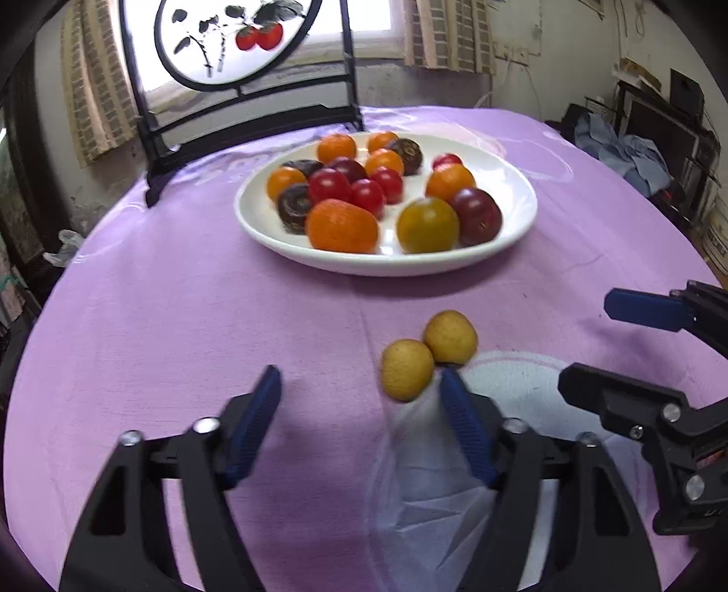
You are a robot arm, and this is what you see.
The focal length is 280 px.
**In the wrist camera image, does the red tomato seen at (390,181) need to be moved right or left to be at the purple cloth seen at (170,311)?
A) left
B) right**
A

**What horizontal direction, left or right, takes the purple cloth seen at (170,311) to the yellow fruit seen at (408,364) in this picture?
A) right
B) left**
A

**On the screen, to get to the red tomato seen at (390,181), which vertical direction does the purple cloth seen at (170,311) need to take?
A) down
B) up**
B

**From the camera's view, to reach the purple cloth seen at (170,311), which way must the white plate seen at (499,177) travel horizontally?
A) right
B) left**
B

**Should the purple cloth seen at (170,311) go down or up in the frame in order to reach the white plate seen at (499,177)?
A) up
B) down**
A

